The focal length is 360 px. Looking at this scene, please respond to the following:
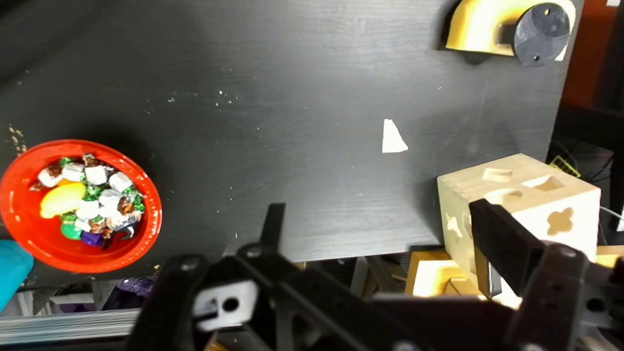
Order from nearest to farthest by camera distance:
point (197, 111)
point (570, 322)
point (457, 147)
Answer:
1. point (570, 322)
2. point (197, 111)
3. point (457, 147)

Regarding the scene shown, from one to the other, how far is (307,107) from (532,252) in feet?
1.275

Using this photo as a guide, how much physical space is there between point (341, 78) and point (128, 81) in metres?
0.266

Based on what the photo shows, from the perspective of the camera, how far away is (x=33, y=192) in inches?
16.85

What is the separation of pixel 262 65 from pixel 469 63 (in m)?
0.285

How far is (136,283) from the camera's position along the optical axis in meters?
1.305

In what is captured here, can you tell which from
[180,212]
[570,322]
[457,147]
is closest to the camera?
[570,322]

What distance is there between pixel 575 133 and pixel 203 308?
1.122m

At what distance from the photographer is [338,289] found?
90mm

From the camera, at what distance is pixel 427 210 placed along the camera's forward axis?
0.577 m

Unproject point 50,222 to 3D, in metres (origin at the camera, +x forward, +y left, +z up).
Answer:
(0.450, 0.332, -0.058)

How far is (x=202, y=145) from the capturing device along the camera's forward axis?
48.1cm

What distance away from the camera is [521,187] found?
486 millimetres

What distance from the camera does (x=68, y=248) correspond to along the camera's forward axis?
0.452 metres

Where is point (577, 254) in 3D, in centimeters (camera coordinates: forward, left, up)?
(11.4, -8.4, -2.5)

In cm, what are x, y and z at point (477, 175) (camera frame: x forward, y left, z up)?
(53.4, -24.3, 0.1)

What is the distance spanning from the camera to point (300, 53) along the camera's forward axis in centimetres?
45.6

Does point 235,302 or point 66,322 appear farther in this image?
point 66,322

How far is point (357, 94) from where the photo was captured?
48.8cm

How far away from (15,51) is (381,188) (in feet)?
1.620

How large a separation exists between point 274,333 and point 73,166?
41.8 centimetres

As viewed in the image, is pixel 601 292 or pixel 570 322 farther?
pixel 601 292

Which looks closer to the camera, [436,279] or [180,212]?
[180,212]
